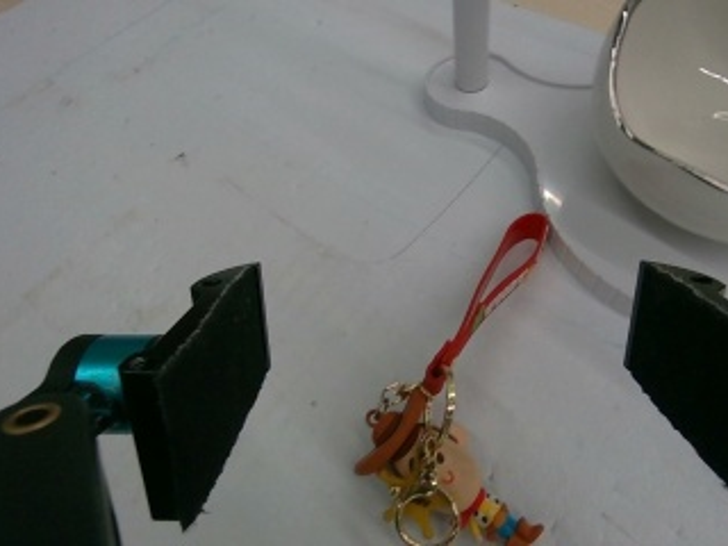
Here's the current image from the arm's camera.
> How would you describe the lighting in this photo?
Dim and slightly greyish
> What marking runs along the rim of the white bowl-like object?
A shiny silvery line
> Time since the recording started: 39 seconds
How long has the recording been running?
The recording has been running for 39 seconds.
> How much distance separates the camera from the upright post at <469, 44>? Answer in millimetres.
274 millimetres
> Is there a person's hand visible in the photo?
No, there is no hand in view.
